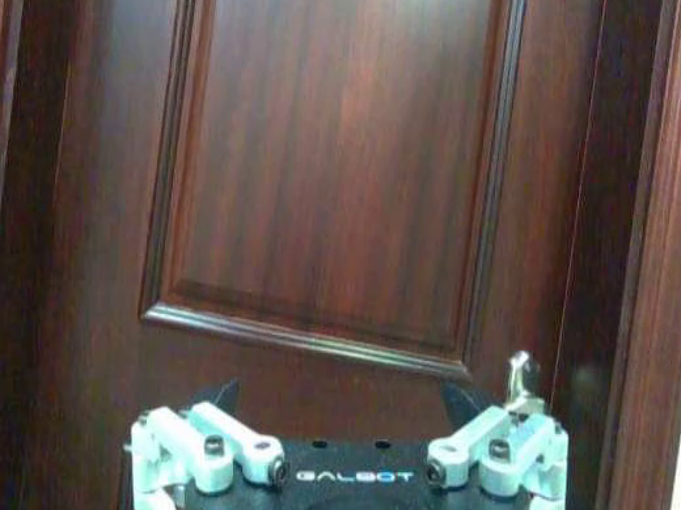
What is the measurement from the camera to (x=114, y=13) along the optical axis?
0.513m

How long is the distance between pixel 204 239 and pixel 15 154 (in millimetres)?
209

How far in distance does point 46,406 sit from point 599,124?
2.476 ft

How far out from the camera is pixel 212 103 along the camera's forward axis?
0.540 metres

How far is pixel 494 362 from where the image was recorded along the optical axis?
60.0 centimetres

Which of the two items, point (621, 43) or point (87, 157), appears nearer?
point (87, 157)

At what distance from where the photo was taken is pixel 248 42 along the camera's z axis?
1.792ft

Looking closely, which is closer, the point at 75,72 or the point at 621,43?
the point at 75,72

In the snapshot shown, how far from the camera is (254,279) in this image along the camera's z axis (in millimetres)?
553

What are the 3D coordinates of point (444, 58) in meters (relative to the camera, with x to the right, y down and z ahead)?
(0.138, -0.199, 0.586)

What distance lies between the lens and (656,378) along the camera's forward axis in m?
0.509

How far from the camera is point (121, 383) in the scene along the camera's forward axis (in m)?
0.526

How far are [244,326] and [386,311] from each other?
188mm

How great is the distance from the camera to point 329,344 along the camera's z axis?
565mm

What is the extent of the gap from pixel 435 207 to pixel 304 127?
192mm

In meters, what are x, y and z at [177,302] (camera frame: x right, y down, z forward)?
(-0.209, 0.046, 0.538)

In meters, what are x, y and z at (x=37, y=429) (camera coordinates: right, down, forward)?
(-0.368, 0.159, 0.503)

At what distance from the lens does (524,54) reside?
0.600 m

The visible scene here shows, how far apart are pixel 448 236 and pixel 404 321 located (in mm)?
105

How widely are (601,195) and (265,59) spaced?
0.453m
